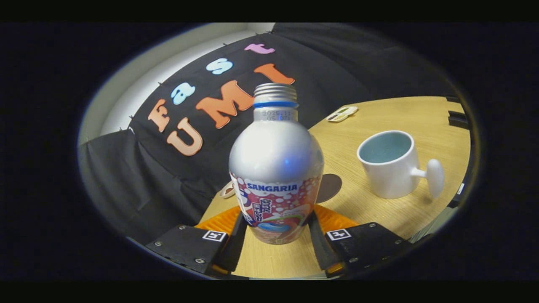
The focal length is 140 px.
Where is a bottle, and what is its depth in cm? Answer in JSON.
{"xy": [276, 168], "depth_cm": 7.4}
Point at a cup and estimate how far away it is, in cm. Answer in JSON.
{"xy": [389, 164], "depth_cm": 9.2}
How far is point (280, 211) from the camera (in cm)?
8.4
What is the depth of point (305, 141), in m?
0.08
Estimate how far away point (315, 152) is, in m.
0.08
